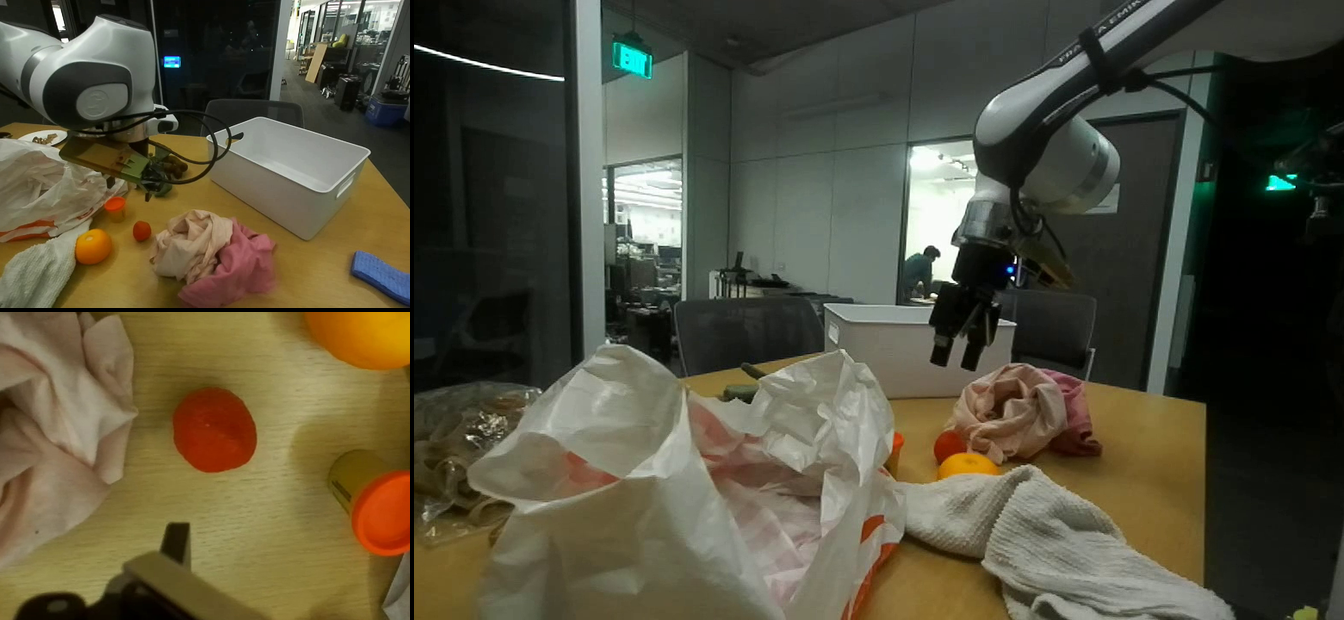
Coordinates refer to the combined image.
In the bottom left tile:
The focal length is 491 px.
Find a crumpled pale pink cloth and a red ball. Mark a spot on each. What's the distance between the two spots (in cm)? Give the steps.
Crumpled pale pink cloth: at (1, 462), depth ≈ 20.8 cm
Red ball: at (215, 430), depth ≈ 23.9 cm
Offset in the image plane ≈ 9.1 cm
Depth offset = 23.9 − 20.8 = 3.1 cm
Straight-line distance = √(offset in the image plane² + depth offset²) = √(9.1² + 3.1²) = 9.6 cm
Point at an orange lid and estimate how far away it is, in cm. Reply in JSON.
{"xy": [396, 514], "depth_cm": 27.8}
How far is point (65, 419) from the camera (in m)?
0.22
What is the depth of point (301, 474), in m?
0.31
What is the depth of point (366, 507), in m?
0.27
